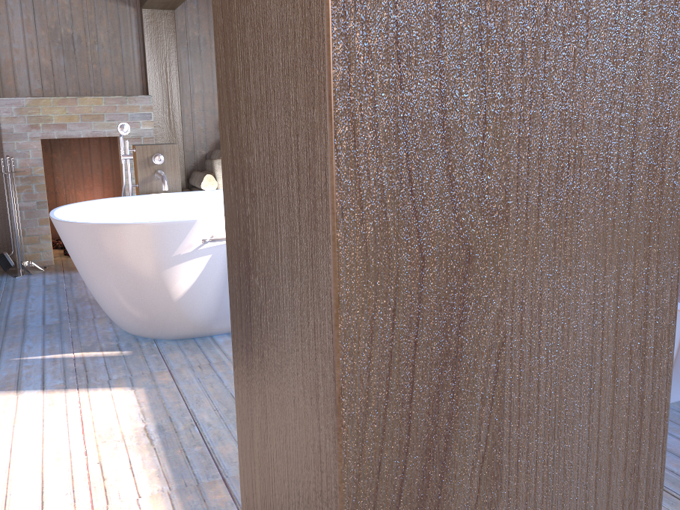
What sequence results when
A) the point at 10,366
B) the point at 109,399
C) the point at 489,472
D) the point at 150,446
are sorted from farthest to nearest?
the point at 10,366
the point at 109,399
the point at 150,446
the point at 489,472

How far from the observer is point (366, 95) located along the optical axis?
13.5 inches

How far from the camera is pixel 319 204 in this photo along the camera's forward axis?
36cm

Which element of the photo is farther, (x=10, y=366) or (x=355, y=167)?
(x=10, y=366)

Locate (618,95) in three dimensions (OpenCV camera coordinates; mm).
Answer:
(170, -98, 408)

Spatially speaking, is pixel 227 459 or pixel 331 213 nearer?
pixel 331 213

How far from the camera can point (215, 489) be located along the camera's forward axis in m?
2.03

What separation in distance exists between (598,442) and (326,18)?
13.0 inches

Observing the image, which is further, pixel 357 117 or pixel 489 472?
pixel 489 472

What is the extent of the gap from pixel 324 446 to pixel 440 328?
0.10 metres

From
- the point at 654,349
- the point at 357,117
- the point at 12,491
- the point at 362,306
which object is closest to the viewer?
the point at 357,117

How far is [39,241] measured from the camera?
16.8 ft

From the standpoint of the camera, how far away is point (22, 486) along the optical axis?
2060 mm

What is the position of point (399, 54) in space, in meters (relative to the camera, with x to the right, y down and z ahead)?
(0.03, -0.10, 0.35)

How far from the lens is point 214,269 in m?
3.20

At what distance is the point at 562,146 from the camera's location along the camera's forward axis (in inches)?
15.7

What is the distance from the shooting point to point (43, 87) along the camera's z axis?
5132 millimetres

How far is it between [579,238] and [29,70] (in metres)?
5.50

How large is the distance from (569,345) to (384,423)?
0.14m

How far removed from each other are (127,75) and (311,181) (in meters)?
5.47

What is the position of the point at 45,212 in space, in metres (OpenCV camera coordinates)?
(-2.30, -0.33, 5.11)

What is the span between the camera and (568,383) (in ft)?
1.43

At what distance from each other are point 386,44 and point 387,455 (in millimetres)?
231
